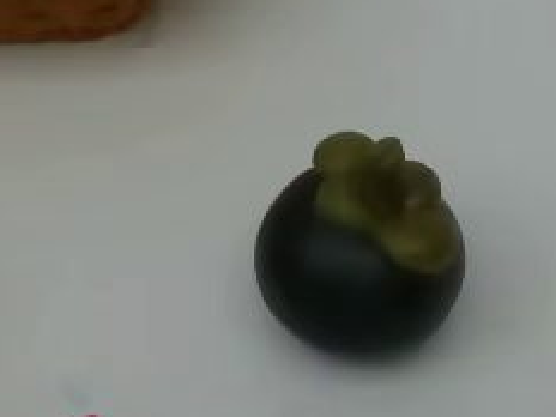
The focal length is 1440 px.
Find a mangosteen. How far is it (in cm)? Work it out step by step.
Position in the image: (358, 245)
Opposite edges: (298, 337), (431, 170)
Size in the image = √((431 − 298)² + (337 − 170)²) = 213 px
Physical size ≈ 6.2 cm
Depth = focal length × physical size ÷ size in the image = 1440 × 6.2 ÷ 213 = 41.9 cm
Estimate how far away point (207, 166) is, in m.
0.49
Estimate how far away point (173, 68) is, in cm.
52.7
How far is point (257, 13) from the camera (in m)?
0.54
